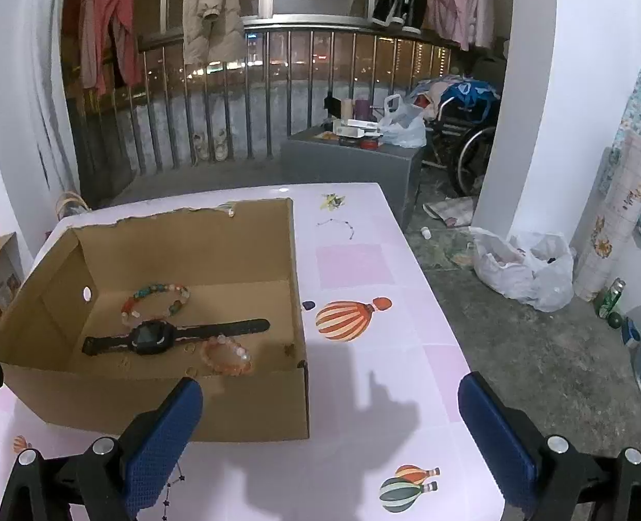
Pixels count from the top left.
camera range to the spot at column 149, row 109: 1.890 m
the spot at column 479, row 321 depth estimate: 1.000 m
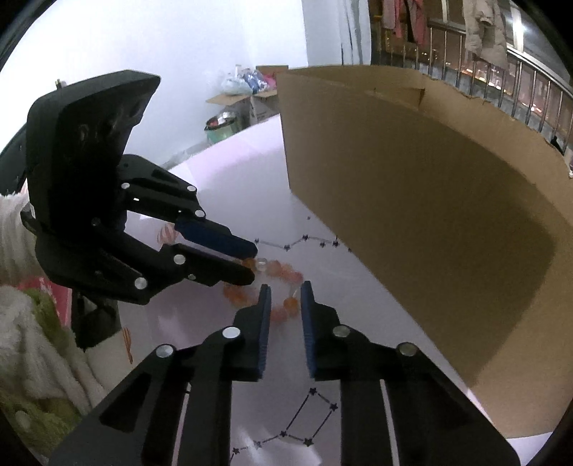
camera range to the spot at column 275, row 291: 0.142 m
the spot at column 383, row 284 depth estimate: 0.133 m
